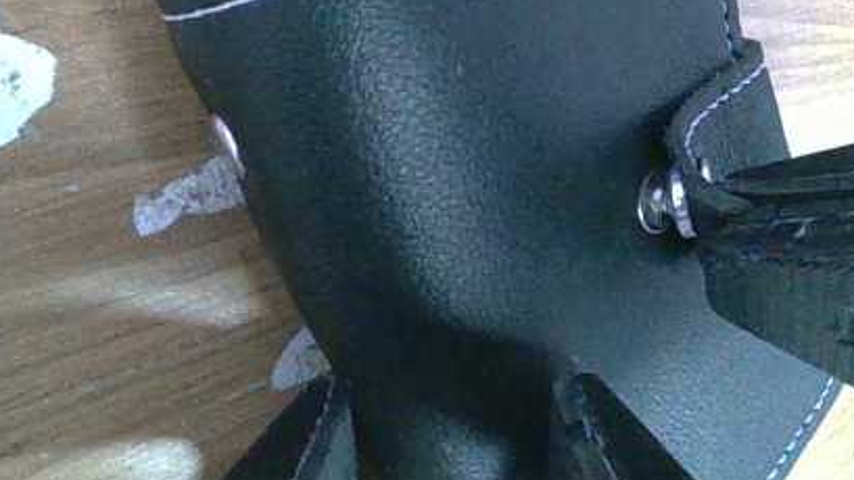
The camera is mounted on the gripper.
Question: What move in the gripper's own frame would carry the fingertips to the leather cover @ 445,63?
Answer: Left 0.001 m, up 0.045 m, forward 0.001 m

